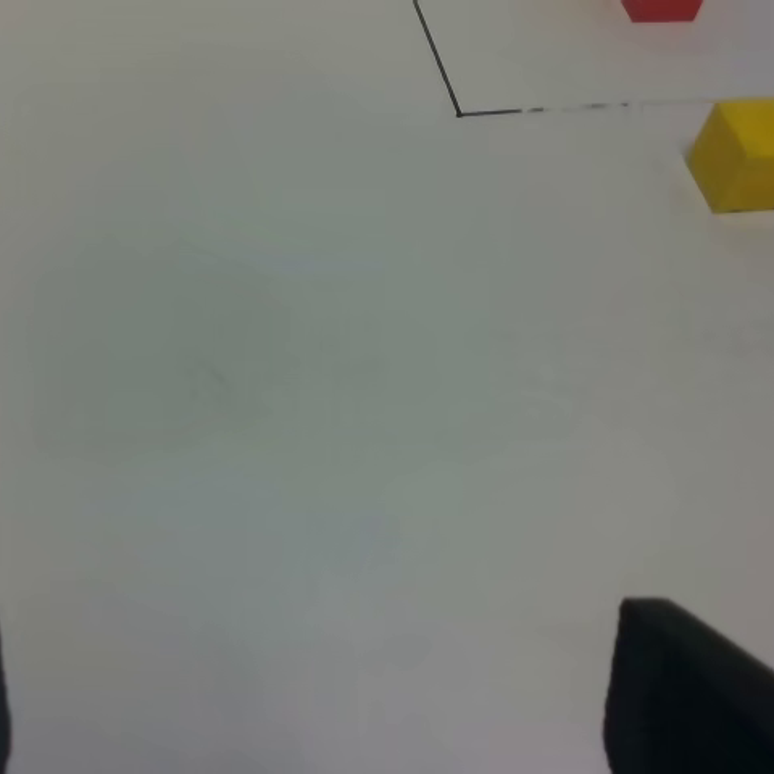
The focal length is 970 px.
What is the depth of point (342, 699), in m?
0.337
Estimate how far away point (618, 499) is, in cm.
39.3
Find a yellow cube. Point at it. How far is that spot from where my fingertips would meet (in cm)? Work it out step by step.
Where the fingertips would meet: pixel (318, 631), depth ~ 12.4 cm
Yellow cube: pixel (742, 160), depth ~ 46.6 cm
Ahead = object depth - fingertip depth = 46.6 - 12.4 = 34.2 cm
Right of the fingertips ~ 21.0 cm
Down from the fingertips ~ -14.0 cm
Total distance = sqrt(ahead**2 + right**2 + down**2) = sqrt(34.2**2 + 21.0**2 + (-14.0)**2) = 42.5 cm
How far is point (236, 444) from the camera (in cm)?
39.4
